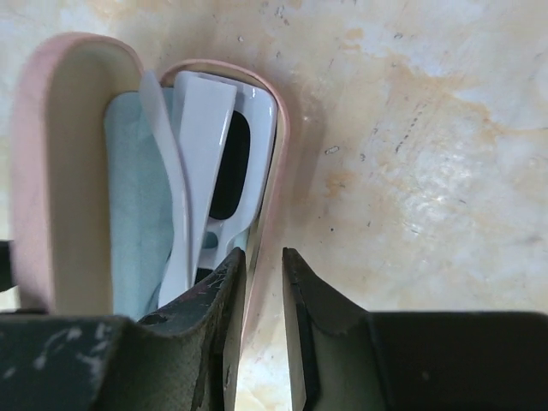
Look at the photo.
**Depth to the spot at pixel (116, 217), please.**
0.141 m.

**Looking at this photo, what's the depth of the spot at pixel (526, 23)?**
0.115 m.

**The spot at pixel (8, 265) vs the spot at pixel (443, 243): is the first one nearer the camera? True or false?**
True.

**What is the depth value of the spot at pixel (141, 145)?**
0.131 m.

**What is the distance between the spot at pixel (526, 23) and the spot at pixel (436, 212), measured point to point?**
0.074 m.

